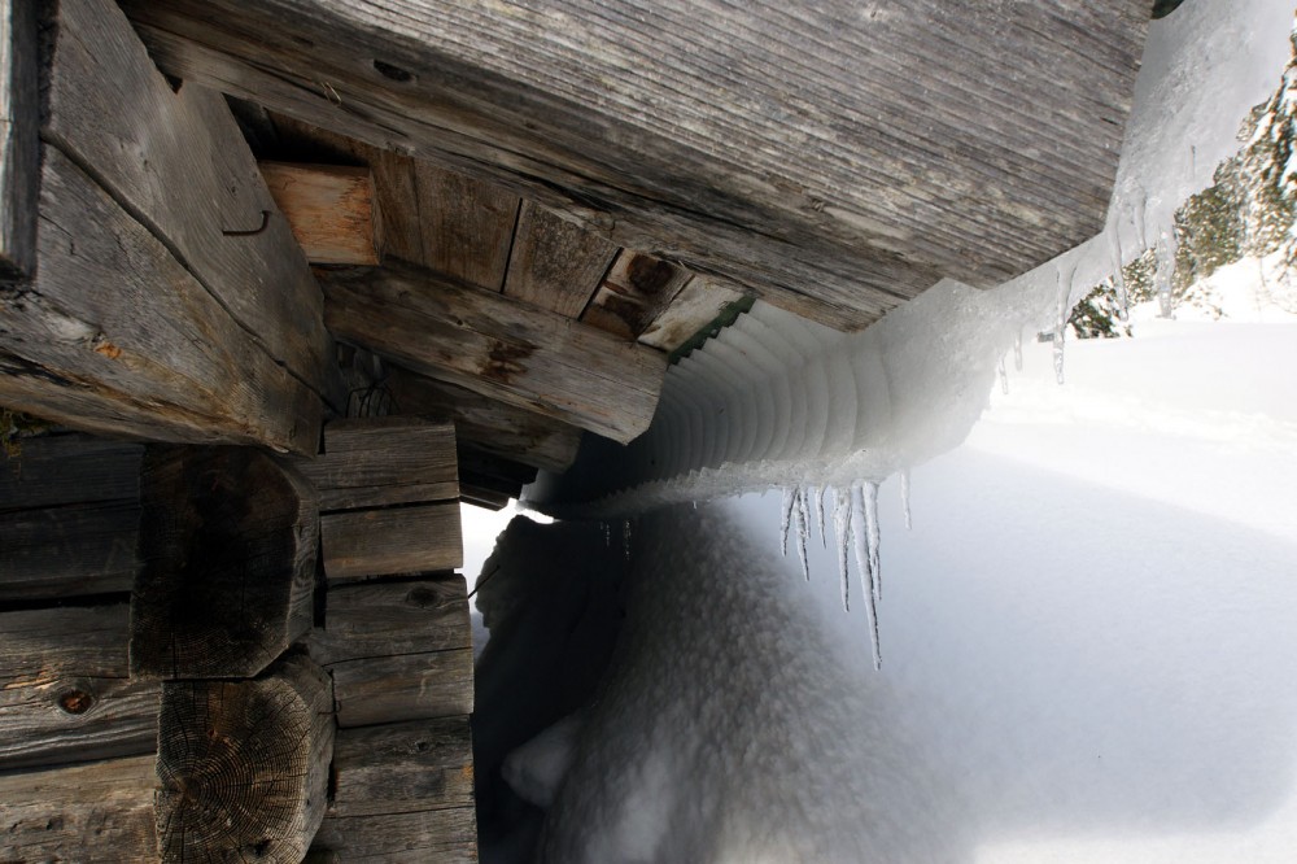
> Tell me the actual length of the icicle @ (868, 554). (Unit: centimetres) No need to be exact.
Approximately 31 centimetres
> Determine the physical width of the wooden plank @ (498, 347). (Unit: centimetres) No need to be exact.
Approximately 15 centimetres
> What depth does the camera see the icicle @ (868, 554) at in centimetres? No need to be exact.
Approximately 146 centimetres
